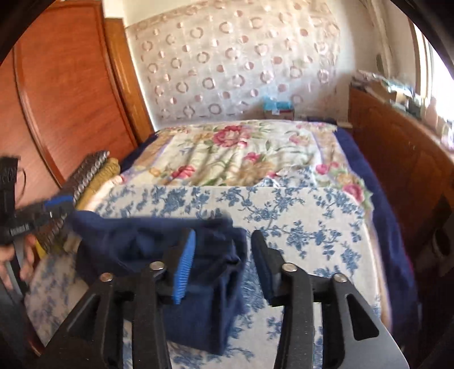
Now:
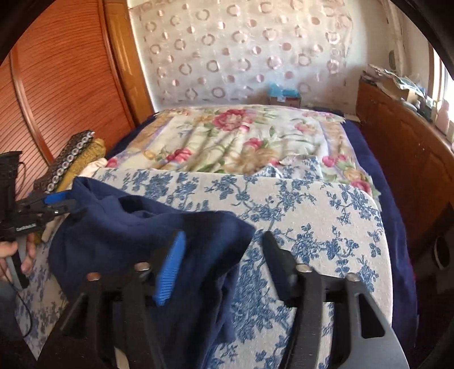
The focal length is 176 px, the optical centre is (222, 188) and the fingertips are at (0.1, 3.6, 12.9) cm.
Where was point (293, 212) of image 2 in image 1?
[287, 212]
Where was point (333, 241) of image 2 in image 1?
[319, 231]
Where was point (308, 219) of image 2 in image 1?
[299, 216]
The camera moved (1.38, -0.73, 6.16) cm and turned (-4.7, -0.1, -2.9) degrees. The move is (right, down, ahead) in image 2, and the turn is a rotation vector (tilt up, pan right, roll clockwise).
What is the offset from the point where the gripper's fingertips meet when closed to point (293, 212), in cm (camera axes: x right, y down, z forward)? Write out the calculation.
Match in image 1: (287, 212)
Lens distortion: small
Corrected for the turn = (287, 212) rotated by (4.7, 0.1, 2.9) degrees = (286, 201)
Disparity in y = 201 - 212 = -11 px
Pixels from centre = 201 - 188 = 13 px
Depth = (focal length × move down - pixels from centre × move ahead) / disparity = (176 × (-0.73) - 13 × 6.16) / (-11) = (-128.48 - 80.08) / (-11) = -208.56 / (-11) = 19.0 cm
Right of the camera ≈ 8.2 cm
Down from the camera ≈ 2.8 cm
From the fingertips = (right, down, depth) - fingertips = (8.2, 2.8, 19.0) - (0.1, 3.6, 12.9) = (8.1, -0.8, 6.1) cm
Between the fingers? no
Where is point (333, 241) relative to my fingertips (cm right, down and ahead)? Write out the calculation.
Match in image 1: (319, 231)
Lens distortion: significant, but it mostly cancels in the depth
Corrected for the turn = (319, 231) rotated by (4.7, 0.1, 2.9) degrees = (316, 221)
Disparity in y = 221 - 241 = -20 px
Pixels from centre = 221 - 188 = 33 px
Depth = (focal length × move down - pixels from centre × move ahead) / disparity = (176 × (-0.73) - 33 × 6.16) / (-20) = (-128.48 - 203.28) / (-20) = -331.76 / (-20) = 16.6 cm
Right of the camera ≈ 12.8 cm
Down from the camera ≈ 6.1 cm
From the fingertips = (right, down, depth) - fingertips = (12.8, 6.1, 16.6) - (0.1, 3.6, 12.9) = (12.7, 2.5, 3.7) cm
Between the fingers? no
